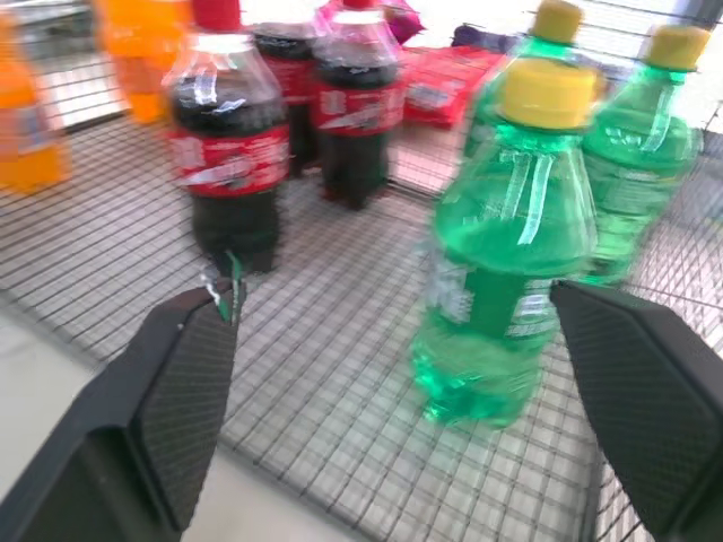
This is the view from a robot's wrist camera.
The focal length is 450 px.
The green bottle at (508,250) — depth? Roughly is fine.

16 cm.

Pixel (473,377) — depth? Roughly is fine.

20 cm.

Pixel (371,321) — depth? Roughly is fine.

27 cm.

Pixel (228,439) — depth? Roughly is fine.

21 cm.

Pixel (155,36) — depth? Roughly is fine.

39 cm.

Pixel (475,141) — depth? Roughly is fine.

28 cm.

